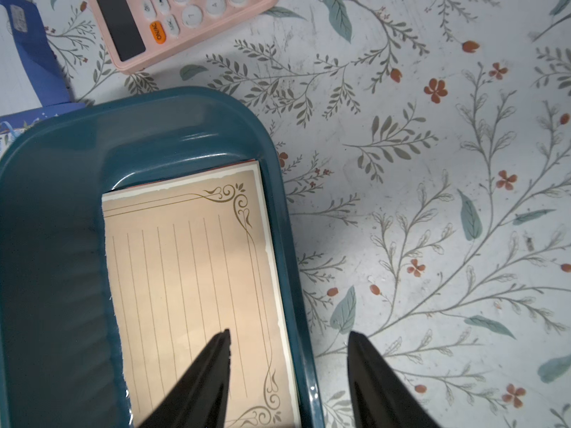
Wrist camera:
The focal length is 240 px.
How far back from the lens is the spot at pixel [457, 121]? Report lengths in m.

Close to 0.175 meters.

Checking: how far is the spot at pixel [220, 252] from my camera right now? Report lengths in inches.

Approximately 7.2 inches.

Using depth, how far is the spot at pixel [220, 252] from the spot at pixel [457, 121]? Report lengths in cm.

About 20.0 centimeters apart.

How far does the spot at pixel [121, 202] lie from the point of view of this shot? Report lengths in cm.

Its depth is about 18.7 centimeters.

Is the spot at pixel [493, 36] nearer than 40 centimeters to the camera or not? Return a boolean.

true

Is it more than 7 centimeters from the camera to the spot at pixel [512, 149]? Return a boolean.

true

